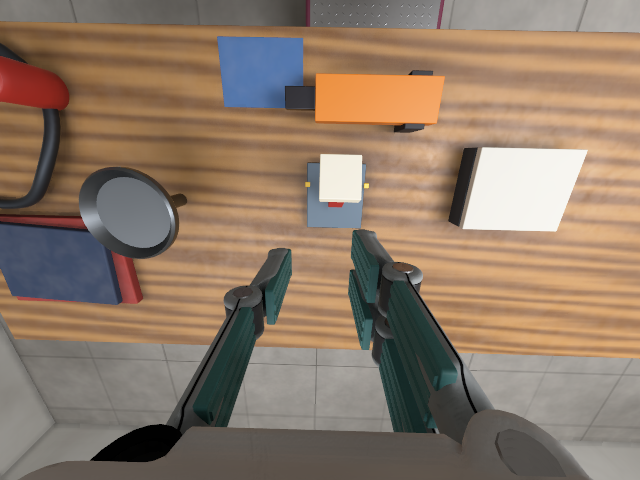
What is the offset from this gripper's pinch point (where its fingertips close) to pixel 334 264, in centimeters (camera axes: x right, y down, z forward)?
(4.1, 4.9, 53.6)

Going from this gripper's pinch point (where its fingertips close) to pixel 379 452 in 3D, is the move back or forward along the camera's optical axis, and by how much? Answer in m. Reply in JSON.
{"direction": "back", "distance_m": 0.094}

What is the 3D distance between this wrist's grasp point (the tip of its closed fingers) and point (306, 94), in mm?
447

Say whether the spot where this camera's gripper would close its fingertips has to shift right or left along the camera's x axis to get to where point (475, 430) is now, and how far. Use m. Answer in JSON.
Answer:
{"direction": "right", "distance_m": 0.024}

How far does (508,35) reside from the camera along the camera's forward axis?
47.9 centimetres

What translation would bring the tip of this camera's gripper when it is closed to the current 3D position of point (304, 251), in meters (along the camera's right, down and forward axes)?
(-0.044, 0.012, 0.523)

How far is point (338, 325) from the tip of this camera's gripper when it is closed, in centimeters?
66.0

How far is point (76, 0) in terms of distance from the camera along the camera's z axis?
110.1cm

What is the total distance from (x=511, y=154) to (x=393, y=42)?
0.341 metres

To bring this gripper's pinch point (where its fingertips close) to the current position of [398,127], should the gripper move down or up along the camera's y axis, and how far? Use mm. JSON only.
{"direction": "up", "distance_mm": 265}

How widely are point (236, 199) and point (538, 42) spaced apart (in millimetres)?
744

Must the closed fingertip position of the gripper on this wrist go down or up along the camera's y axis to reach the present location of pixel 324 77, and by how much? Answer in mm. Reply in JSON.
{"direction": "up", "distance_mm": 323}

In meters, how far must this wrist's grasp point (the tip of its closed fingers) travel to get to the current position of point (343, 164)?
0.320

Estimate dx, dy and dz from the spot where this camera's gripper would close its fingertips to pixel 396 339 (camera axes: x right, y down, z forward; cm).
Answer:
(2.4, 1.2, -5.4)

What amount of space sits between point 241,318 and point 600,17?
6.499ft

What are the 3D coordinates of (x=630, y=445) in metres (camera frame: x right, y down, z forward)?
(2.771, 1.834, 2.083)

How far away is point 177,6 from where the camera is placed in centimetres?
110.2

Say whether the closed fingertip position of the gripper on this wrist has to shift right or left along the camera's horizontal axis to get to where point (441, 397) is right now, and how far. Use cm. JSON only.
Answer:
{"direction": "right", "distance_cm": 2.5}

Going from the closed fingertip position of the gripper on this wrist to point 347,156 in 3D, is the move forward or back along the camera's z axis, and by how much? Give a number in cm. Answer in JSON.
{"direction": "forward", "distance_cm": 27.9}

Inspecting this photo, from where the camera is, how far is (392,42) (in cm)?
48.6
